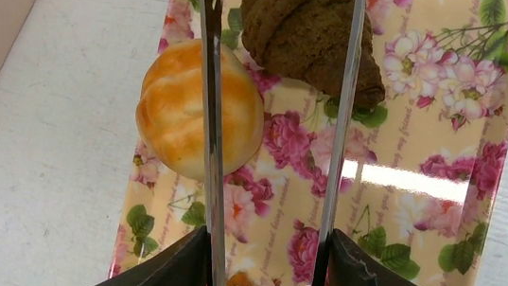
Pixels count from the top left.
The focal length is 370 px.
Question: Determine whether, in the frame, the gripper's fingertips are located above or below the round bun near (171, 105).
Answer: Below.

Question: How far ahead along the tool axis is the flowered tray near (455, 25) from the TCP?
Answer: About 12.3 cm.

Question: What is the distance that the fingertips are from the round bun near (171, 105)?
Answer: About 9.4 cm.

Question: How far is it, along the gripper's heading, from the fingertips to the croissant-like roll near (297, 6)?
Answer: About 10.2 cm.

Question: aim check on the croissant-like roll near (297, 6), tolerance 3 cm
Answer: No.

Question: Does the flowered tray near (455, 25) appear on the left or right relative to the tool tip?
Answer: Right.

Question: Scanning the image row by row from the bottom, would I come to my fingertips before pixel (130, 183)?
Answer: Yes.

